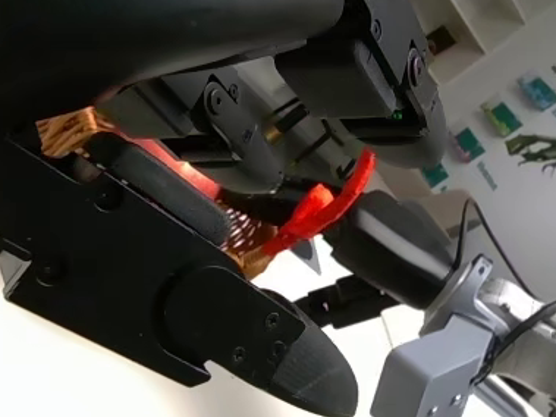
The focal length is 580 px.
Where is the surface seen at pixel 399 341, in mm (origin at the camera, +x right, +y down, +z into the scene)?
(159, 172, 750)

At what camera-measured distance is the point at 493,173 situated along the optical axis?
330.3 cm

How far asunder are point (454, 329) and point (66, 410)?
0.217 metres

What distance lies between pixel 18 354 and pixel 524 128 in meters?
3.434

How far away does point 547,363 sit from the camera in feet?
1.189

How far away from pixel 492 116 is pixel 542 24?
0.760 m

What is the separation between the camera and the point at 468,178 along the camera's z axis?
3.415m

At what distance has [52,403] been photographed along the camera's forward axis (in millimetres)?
320

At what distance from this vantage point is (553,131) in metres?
3.145

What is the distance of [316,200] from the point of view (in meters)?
0.367

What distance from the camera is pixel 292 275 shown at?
63.6 centimetres

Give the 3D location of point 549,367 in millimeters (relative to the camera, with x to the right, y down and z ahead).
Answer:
(175, 103, 363)

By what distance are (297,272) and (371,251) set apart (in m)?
0.274

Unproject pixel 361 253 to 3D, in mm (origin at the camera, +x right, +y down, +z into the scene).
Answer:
(56, 29, 384)

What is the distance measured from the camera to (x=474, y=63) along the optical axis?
3.915m

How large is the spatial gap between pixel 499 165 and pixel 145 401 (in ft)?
10.703

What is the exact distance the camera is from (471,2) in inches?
151.98

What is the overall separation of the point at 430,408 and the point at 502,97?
3627 mm
